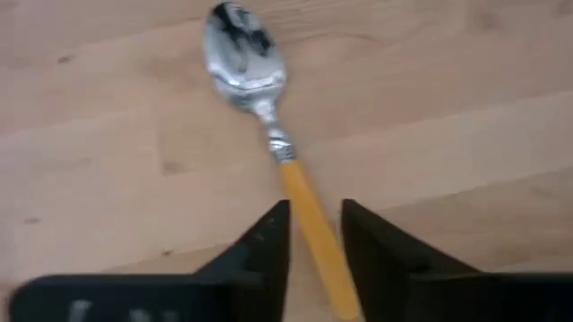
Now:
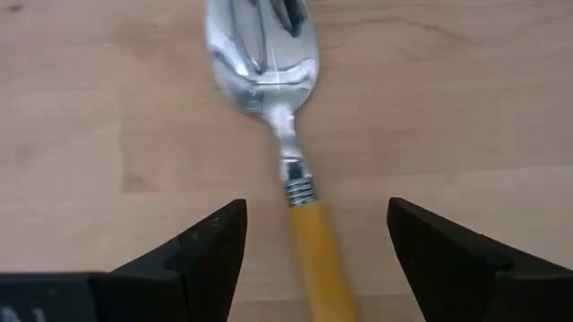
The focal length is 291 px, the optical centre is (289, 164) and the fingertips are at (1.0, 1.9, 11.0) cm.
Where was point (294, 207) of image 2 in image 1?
[281, 165]
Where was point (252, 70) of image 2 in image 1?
[240, 81]
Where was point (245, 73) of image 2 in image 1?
[236, 84]
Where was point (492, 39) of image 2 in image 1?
[401, 37]
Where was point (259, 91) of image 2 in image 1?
[246, 94]
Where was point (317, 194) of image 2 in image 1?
[297, 156]
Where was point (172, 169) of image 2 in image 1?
[195, 155]
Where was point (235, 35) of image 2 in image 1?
[226, 59]
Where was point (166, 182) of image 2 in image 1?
[192, 164]
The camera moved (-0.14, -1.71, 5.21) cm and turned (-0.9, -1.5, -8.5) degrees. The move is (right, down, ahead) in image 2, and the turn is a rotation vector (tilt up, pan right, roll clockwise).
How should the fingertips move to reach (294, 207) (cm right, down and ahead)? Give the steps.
In image 1: (281, 165)
Lens distortion: small
With the camera's turn undone = (281, 165) rotated by (0.9, 1.5, 8.5) degrees = (289, 160)
Parallax in y = 160 - 207 = -47 px
Pixels from centre = 160 - 164 = -4 px
Depth = (focal length * move down - pixels from centre * move ahead) / parallax = (291 * (-1.71) - (-4) * 5.21) / (-47) = (-497.61 - (-20.84)) / (-47) = -476.77 / (-47) = 10.1 cm
Right of the camera = (x - centre x) * depth / focal length = (294 - 289) * 10.1 / 291 = 0.2 cm
Down from the camera = (y - centre y) * depth / focal length = (207 - 164) * 10.1 / 291 = 1.5 cm
Offset = (right, down, depth) - fingertips = (0.2, 1.5, 10.1) - (1.0, 1.9, 11.0) = (-0.8, -0.4, -0.9) cm
Between the fingers? yes
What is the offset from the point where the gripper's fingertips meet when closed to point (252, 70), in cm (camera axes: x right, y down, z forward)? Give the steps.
In image 1: (240, 81)
Lens distortion: small
With the camera's turn undone = (240, 81) rotated by (0.9, 1.5, 8.5) degrees = (261, 71)
Parallax in x = 261 - 252 = 9 px, too small to triangulate
Estimated depth ≈ 10.8 cm
Right of the camera = (x - centre x) * depth / focal length = (252 - 289) * 10.8 / 291 = -1.4 cm
Down from the camera = (y - centre y) * depth / focal length = (70 - 164) * 10.8 / 291 = -3.5 cm
Offset = (right, down, depth) - fingertips = (-1.4, -3.5, 10.8) - (1.0, 1.9, 11.0) = (-2.4, -5.4, -0.2) cm
Between the fingers? no
